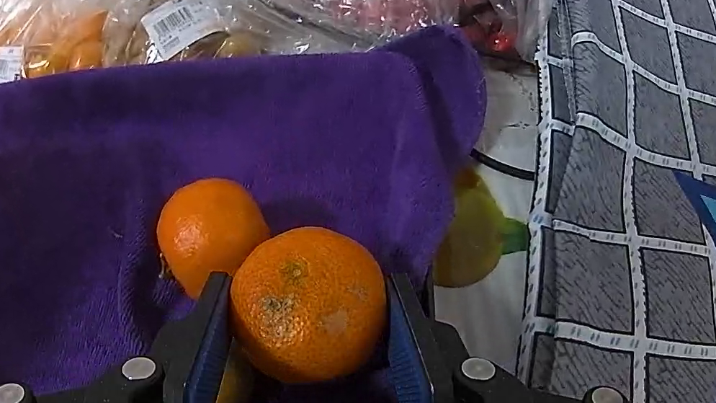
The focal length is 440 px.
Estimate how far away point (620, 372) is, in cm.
9.8
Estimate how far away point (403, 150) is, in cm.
16.2
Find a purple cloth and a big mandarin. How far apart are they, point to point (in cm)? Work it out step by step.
Purple cloth: pixel (45, 290), depth ≈ 16.3 cm
Big mandarin: pixel (309, 300), depth ≈ 9.8 cm
Offset in the image plane ≈ 11.6 cm
Depth offset = 16.3 − 9.8 = 6.5 cm
Distance = √(offset in the image plane² + depth offset²) = √(11.6² + 6.5²) = 13.3 cm
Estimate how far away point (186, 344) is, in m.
0.084
